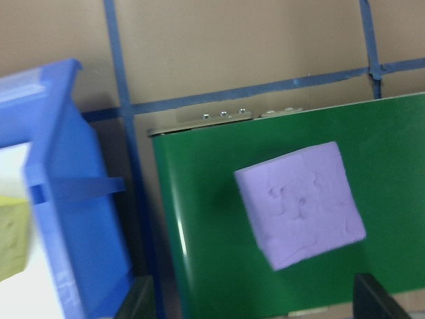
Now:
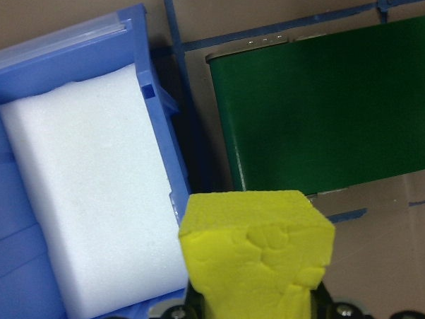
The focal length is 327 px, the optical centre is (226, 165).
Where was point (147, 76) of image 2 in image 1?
[37, 172]
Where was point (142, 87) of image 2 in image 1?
[31, 187]
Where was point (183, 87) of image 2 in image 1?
[129, 157]
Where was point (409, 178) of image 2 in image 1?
hidden
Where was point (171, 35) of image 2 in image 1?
[118, 94]
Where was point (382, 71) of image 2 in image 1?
[374, 159]
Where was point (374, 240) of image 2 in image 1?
out of view
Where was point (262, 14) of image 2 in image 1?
[231, 75]
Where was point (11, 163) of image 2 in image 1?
out of view
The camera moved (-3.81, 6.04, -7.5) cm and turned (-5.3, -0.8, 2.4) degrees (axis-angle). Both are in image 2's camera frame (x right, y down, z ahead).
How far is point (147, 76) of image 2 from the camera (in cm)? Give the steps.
Match in image 1: (37, 172)
Lens distortion: small
Corrected for the turn = (37, 172) rotated by (5.3, 0.8, -2.4) degrees = (43, 150)
Parallax in x = 43 - 147 = -104 px
Pixels from centre = 43 - 226 = -183 px
Depth = (focal length * move right - pixels from centre * move ahead) / parallax = (327 * (-3.81) - (-183) * (-7.5)) / (-104) = (-1245.87 - 1372.5) / (-104) = -2618.37 / (-104) = 25.2 cm
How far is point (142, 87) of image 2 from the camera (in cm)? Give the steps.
Match in image 1: (31, 187)
Lens distortion: small
Corrected for the turn = (31, 187) rotated by (5.3, 0.8, -2.4) degrees = (38, 165)
Parallax in x = 38 - 142 = -104 px
Pixels from centre = 38 - 226 = -188 px
Depth = (focal length * move right - pixels from centre * move ahead) / parallax = (327 * (-3.81) - (-188) * (-7.5)) / (-104) = (-1245.87 - 1410) / (-104) = -2655.87 / (-104) = 25.5 cm
